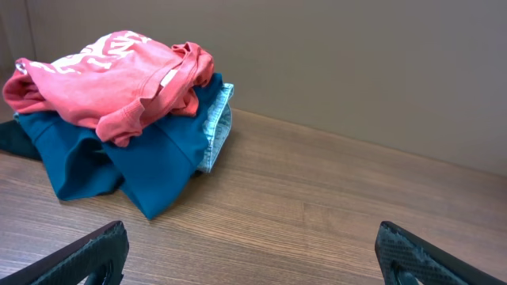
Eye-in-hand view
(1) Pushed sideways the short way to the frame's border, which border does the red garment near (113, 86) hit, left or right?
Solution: left
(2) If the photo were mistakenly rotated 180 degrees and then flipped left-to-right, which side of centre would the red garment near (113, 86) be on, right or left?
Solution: left
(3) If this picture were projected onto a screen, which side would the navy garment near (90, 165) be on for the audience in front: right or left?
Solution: left
